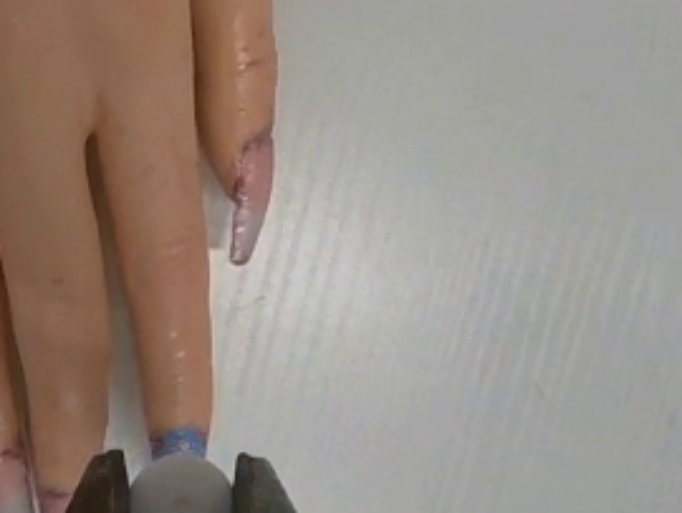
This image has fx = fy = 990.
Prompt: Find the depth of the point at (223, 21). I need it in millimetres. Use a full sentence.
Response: The camera sees the point at (223, 21) at a depth of 173mm.

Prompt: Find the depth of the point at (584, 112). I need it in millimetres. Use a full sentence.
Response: The camera sees the point at (584, 112) at a depth of 230mm.

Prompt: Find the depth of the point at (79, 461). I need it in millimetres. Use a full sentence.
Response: The camera sees the point at (79, 461) at a depth of 180mm.

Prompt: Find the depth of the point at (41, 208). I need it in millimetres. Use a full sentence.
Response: The camera sees the point at (41, 208) at a depth of 160mm.

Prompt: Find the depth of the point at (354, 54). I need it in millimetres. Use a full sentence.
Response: The camera sees the point at (354, 54) at a depth of 208mm.

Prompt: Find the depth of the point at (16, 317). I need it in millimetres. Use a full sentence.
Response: The camera sees the point at (16, 317) at a depth of 167mm.

